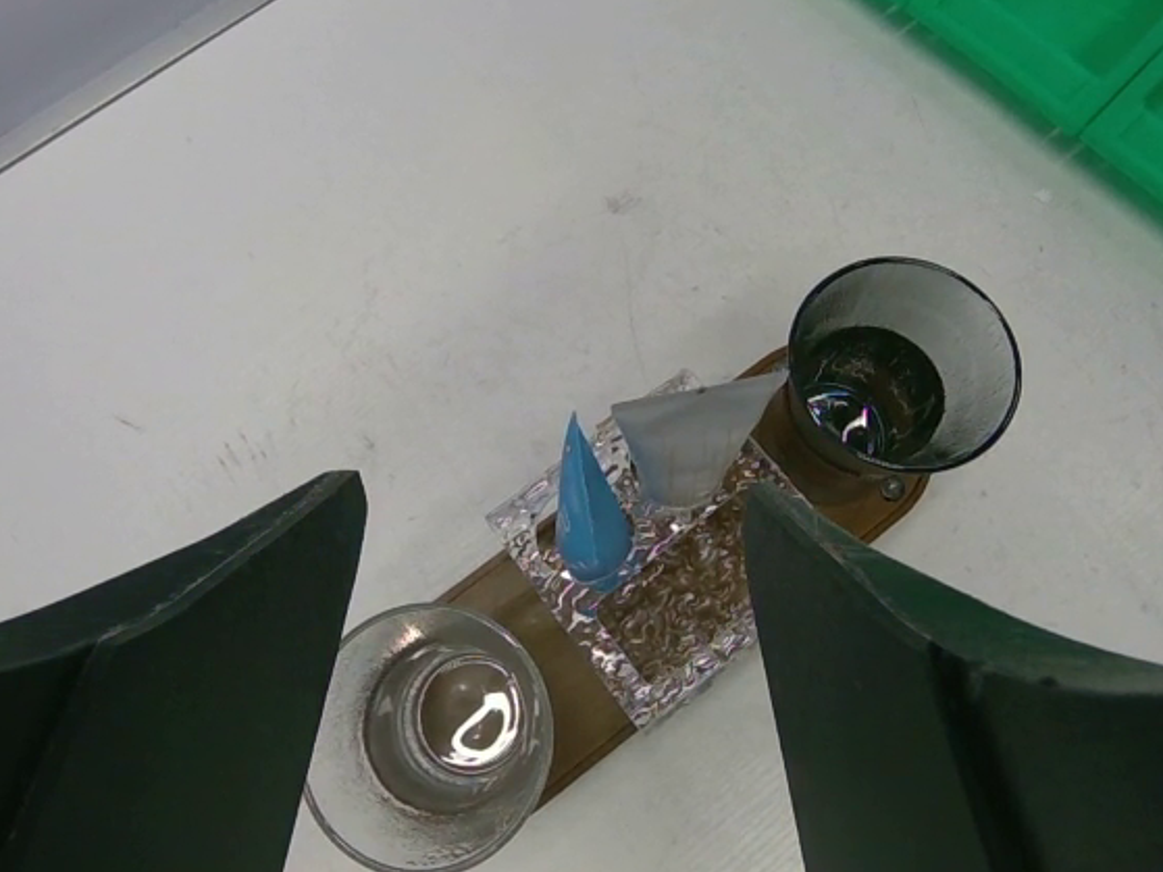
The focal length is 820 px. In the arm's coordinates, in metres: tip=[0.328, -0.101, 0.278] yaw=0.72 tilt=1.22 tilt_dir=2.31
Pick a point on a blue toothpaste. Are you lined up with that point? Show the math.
Blue toothpaste: at (591, 508)
Going straight down, the gripper lands at: (583, 592)
Offset right in the image ≈ 0.005 m
Offset up in the image ≈ 0.018 m
Image right, in the arm's axes = (cos(yaw), sin(yaw)) = (cos(0.72), sin(0.72)) = (0.752, 0.659)
Image up, in the arm's axes = (-sin(yaw), cos(yaw)) = (-0.659, 0.752)
Move = offset right × image right + offset up × image up = 0.005 × (0.752, 0.659) + 0.018 × (-0.659, 0.752) = (-0.008, 0.017) m
Goal = tip + move = (0.328, -0.101) + (-0.008, 0.017) = (0.320, -0.084) m
Distance to move = √((-0.008)² + 0.017²) = 0.019 m
Lined up (within 0.02 m)? 0.019 < 0.02, so yes
